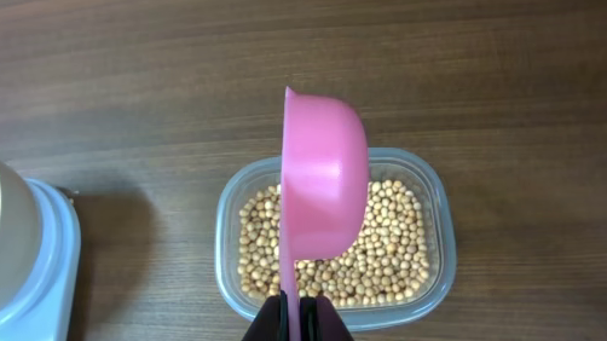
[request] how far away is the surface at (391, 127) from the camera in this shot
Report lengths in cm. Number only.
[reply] 36.0
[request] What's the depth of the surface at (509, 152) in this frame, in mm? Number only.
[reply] 333
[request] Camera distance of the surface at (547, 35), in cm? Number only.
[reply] 36.3
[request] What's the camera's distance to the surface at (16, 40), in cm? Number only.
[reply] 48.9
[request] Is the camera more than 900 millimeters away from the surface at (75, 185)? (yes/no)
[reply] no
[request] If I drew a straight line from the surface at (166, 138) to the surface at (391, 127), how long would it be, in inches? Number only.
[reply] 8.8
